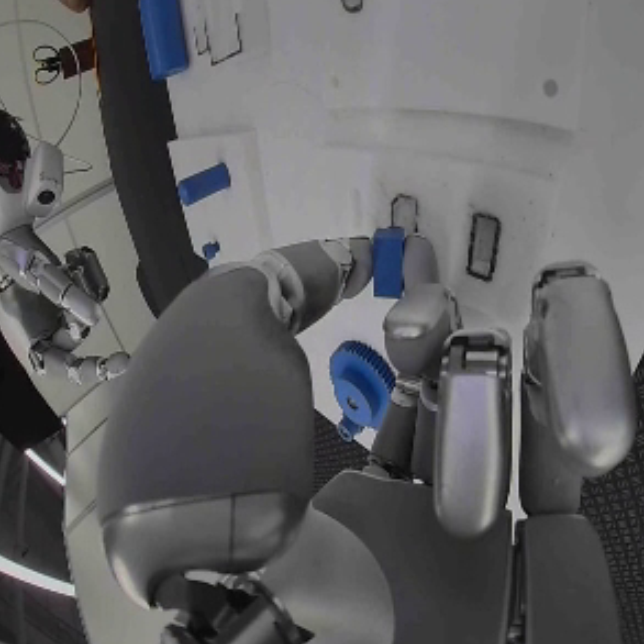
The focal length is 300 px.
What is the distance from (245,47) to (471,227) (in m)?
0.139

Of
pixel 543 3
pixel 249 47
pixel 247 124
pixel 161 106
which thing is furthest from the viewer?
pixel 161 106

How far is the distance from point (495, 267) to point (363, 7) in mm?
101

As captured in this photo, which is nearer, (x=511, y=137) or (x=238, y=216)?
(x=511, y=137)

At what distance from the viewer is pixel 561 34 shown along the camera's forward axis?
5.4 centimetres

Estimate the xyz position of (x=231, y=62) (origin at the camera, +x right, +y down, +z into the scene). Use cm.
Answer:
(-6.4, -13.7, 16.8)

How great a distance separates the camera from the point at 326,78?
0.402ft

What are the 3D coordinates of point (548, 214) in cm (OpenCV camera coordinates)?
(7.7, -3.0, 8.2)

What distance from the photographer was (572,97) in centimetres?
6.0

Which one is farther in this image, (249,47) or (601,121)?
(249,47)

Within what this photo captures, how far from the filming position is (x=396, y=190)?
0.124 meters

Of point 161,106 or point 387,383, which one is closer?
point 387,383

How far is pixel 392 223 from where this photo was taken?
131 mm

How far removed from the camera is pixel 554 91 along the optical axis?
6.3 cm

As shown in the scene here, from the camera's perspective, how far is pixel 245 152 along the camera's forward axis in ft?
0.605

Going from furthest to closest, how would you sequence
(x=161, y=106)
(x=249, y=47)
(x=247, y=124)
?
(x=161, y=106), (x=247, y=124), (x=249, y=47)

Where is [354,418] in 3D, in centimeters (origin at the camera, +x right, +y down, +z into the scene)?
(2.2, 5.2, 19.7)

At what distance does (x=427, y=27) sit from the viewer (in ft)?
0.268

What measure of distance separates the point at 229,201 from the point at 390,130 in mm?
146

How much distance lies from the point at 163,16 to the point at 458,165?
0.239 metres

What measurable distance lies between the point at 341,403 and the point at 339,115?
141mm

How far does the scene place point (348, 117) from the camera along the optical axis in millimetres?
127

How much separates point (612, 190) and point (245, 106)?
20.1 cm
